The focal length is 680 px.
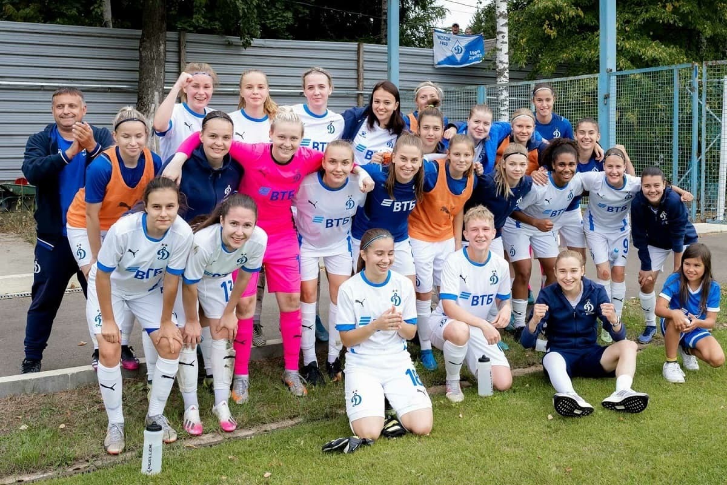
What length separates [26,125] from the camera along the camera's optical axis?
12438 millimetres

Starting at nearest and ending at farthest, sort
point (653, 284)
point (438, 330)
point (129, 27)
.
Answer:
point (438, 330) < point (653, 284) < point (129, 27)

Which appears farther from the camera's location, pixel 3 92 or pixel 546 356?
pixel 3 92

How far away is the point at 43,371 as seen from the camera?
195 inches

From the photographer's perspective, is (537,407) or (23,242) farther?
(23,242)

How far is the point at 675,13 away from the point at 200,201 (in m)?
14.4

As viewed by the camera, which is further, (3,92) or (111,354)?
(3,92)

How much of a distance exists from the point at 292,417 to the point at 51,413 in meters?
1.57

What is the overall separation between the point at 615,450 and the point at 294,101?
12109mm

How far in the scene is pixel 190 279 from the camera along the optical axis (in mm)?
4094

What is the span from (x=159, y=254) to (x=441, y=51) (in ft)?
41.8

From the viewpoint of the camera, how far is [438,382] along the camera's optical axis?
5.06m

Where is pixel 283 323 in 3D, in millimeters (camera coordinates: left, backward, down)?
(575, -4879, 584)

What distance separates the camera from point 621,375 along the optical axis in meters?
4.46

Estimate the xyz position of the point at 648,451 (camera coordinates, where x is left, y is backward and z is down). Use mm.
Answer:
(-1557, -3691, 1144)

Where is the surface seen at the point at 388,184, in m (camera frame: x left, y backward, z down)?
(-0.18, -5.00, -0.43)

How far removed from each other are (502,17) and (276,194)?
10249 millimetres

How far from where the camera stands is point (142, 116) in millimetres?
4492

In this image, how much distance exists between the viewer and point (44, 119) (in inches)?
495

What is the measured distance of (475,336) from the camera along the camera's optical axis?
5062 millimetres

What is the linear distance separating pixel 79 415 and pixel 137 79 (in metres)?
10.2

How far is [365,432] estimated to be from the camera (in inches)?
156

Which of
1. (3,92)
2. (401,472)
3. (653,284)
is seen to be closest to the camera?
(401,472)
